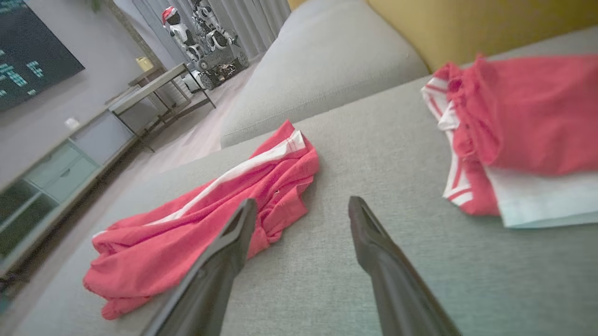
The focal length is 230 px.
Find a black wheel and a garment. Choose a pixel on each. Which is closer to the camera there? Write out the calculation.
Black wheel: at (208, 80), depth ≈ 300.8 cm
Garment: at (150, 245), depth ≈ 22.1 cm
Compare the depths: 22.1 < 300.8
Answer: garment
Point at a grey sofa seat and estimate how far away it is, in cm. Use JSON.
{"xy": [509, 278], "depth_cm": 12.4}
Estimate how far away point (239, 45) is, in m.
3.151
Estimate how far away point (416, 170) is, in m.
0.199
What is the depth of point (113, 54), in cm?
260.0
